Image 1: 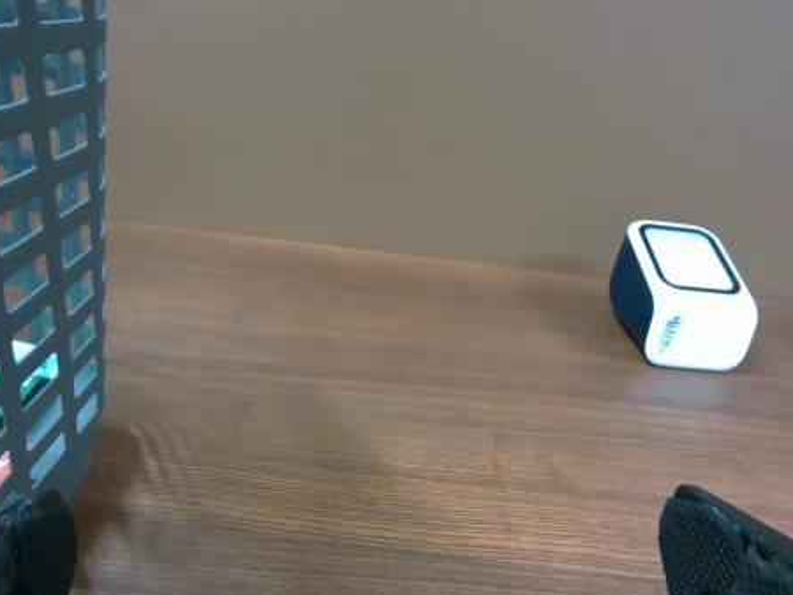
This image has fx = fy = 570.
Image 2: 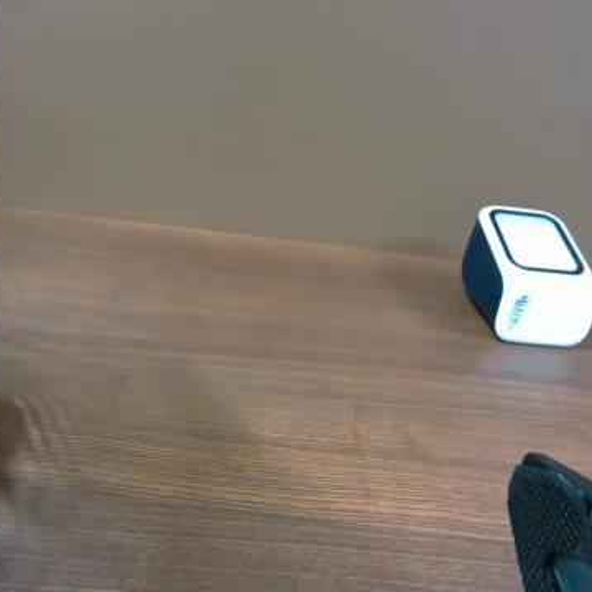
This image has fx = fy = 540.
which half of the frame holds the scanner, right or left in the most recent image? right
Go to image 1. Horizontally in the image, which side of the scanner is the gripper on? left
